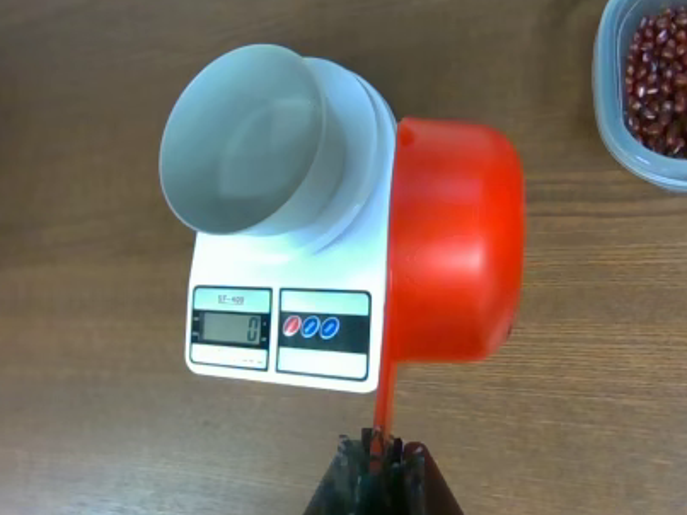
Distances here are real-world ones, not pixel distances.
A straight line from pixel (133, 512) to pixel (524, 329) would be 31.6 centimeters long.
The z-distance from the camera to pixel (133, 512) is 42.0 centimeters.
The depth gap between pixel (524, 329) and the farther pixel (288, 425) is 5.9 centimeters.
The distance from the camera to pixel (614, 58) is 25.5 centimeters.
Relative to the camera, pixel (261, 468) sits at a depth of 37.8 centimeters.
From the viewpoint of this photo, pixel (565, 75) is 33.9 centimeters away.
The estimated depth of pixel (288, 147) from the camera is 37.4 centimeters.
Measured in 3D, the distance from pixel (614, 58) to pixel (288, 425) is 29.2 centimeters.
